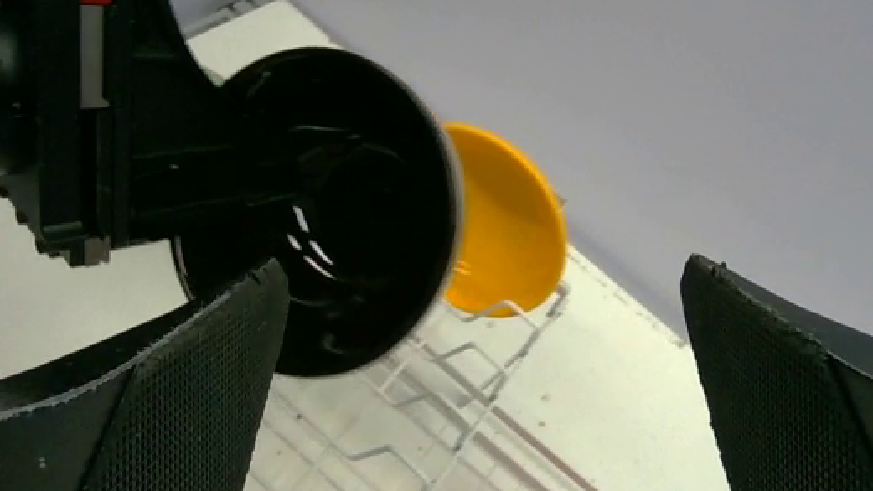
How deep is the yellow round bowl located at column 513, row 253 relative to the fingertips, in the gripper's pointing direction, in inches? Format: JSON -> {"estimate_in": 5.4}
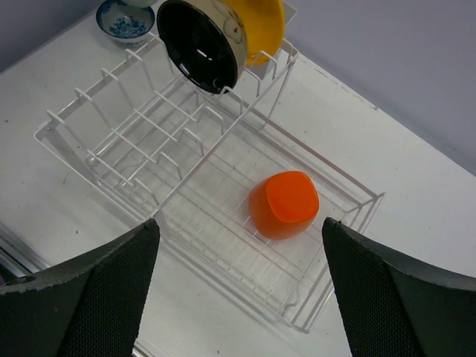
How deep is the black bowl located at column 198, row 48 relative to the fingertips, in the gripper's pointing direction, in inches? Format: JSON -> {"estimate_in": 10.6}
